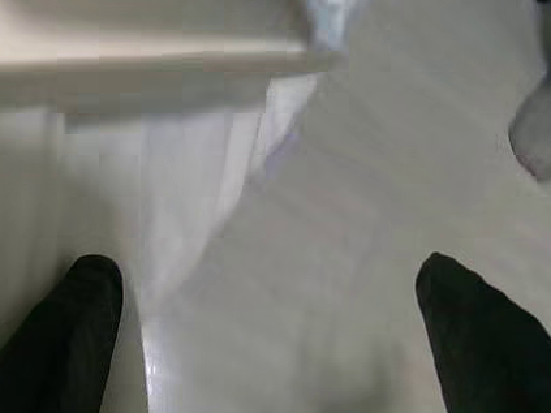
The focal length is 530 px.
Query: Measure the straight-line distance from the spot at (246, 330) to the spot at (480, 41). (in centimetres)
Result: 56.7 cm.
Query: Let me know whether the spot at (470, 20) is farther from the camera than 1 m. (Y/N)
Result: N.
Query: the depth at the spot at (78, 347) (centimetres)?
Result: 7.6 cm.
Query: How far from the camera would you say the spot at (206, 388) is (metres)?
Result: 0.544 m.
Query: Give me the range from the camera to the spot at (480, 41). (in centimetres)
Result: 82.8 cm.
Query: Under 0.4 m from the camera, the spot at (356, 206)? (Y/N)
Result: N.
